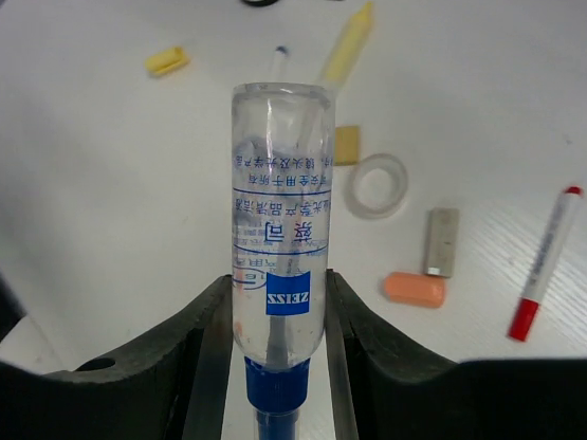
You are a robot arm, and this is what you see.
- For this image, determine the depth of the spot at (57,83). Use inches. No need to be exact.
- roughly 19 inches
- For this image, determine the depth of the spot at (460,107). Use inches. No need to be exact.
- roughly 14 inches
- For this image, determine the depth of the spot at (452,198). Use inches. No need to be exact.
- roughly 13 inches
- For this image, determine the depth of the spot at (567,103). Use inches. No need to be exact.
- roughly 13 inches
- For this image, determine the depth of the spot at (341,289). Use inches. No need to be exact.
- roughly 5 inches
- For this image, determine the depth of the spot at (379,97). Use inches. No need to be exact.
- roughly 15 inches
